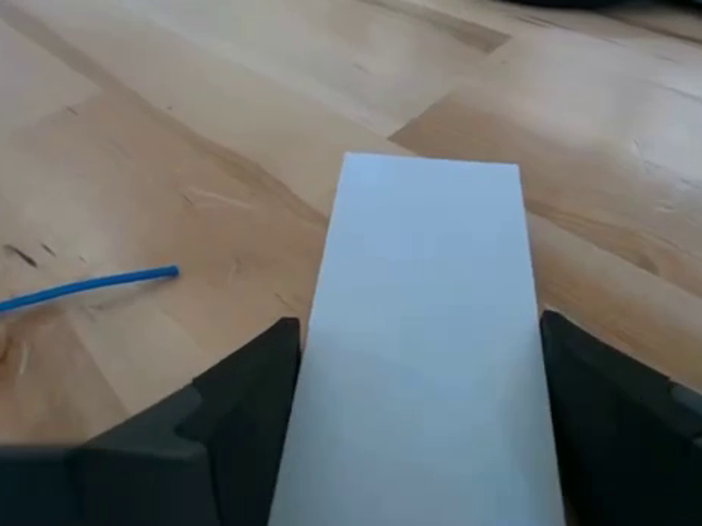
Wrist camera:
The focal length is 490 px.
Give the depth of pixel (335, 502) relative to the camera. 0.080 meters
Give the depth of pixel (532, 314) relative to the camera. 0.100 meters
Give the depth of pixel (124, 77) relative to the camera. 0.182 meters
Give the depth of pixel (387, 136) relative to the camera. 0.149 meters
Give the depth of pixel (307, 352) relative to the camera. 0.097 meters
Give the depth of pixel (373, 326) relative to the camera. 0.099 meters
